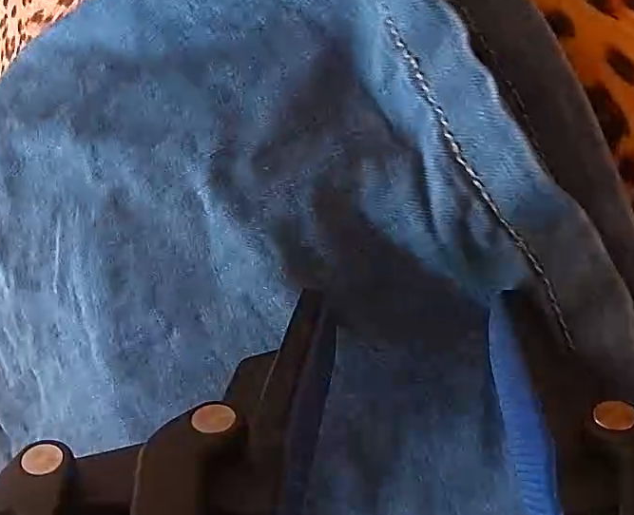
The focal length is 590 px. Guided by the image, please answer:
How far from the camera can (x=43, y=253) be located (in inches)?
8.16

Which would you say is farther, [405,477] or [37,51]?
[37,51]

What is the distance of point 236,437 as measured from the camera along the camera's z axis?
83 mm

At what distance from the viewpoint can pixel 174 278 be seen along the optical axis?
0.550ft

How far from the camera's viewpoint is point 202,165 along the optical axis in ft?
0.529

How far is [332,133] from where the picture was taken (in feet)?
0.467

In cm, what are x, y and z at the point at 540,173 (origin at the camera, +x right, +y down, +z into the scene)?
(4.4, -1.6, 10.8)

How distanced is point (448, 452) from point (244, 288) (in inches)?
2.61

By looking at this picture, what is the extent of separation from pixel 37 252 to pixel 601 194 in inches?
7.72

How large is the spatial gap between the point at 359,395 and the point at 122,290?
0.086 meters

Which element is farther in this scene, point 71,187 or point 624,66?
point 71,187

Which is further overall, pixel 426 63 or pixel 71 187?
pixel 71 187

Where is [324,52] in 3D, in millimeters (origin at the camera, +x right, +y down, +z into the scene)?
(1, -53, 144)

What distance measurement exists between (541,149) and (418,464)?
0.078m

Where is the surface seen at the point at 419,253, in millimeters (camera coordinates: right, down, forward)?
(23, -1, 132)

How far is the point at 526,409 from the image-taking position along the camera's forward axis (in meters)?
0.087

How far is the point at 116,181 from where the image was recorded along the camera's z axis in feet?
0.597

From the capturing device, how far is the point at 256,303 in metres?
0.152

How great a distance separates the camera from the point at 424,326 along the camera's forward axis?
0.132 meters

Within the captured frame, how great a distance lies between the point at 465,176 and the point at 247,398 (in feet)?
0.212

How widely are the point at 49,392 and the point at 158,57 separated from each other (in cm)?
13.3
